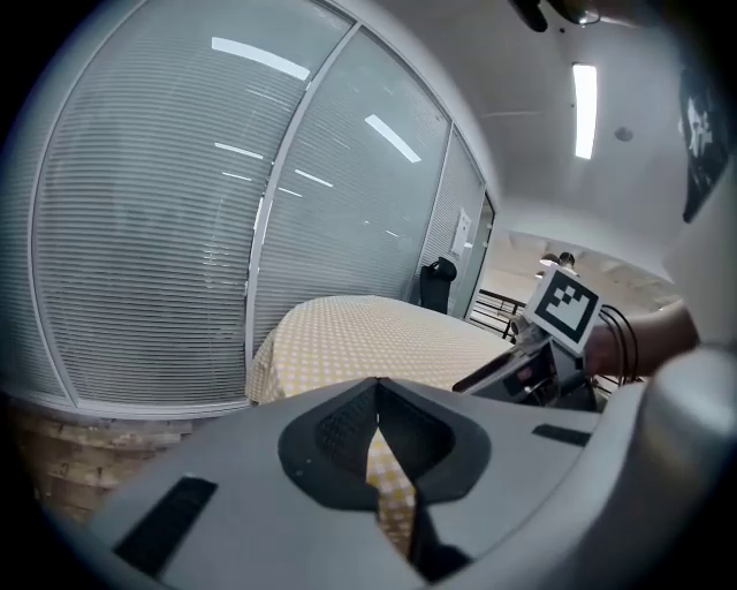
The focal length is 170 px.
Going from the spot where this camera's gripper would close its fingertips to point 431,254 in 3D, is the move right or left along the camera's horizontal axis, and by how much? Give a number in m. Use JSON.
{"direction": "right", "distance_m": 0.498}

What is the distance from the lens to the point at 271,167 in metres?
0.528

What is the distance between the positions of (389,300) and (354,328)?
0.534 metres

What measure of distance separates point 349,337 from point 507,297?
124.79 inches

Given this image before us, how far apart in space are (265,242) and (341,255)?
37.0 cm

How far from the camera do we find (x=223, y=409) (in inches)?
25.51

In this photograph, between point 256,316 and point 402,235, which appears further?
point 402,235

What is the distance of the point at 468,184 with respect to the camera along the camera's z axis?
150.8 cm

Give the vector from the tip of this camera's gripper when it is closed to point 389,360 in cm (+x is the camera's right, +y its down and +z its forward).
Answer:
(3.3, 9.1, 25.8)

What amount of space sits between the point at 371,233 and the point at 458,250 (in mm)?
1242

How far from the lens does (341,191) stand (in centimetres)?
75.2

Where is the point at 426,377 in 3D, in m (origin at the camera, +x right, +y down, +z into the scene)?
(0.115, 0.172, 0.332)

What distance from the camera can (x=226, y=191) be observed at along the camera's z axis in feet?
1.507

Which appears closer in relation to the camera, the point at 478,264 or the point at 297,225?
the point at 297,225

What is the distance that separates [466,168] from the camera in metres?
1.413

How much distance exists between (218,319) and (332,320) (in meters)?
0.518

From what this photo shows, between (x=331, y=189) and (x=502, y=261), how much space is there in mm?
3331

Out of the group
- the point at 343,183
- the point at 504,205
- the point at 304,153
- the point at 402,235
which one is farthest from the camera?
the point at 504,205

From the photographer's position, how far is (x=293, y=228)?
0.674 m

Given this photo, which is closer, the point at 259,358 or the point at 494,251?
the point at 259,358

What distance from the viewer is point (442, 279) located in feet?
4.431

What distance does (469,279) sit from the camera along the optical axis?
2586mm

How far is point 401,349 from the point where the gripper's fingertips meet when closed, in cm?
34.0

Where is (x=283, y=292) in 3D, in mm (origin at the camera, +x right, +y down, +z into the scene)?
(-394, -11, 736)

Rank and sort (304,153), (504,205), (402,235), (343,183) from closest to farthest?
(304,153), (343,183), (402,235), (504,205)

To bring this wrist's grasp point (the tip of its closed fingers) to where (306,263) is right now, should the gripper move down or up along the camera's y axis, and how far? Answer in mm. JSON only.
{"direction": "up", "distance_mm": 198}

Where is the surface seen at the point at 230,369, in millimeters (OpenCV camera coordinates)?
(-668, 356, 659)
